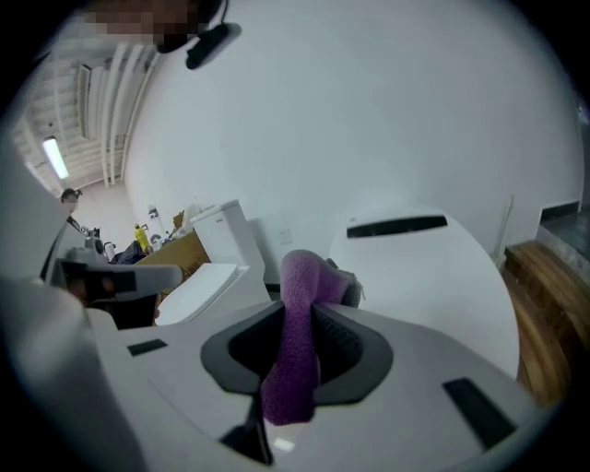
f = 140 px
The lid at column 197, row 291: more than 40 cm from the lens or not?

Yes.

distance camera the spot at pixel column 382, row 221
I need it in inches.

It's 14.4 in away.

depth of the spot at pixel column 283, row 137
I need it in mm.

Roughly 552 mm from the viewpoint.

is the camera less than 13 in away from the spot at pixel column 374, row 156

No.

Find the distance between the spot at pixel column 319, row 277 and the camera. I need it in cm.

Roughly 11.0 cm.

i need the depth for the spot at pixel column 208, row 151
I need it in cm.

Looks like 72.2 cm.

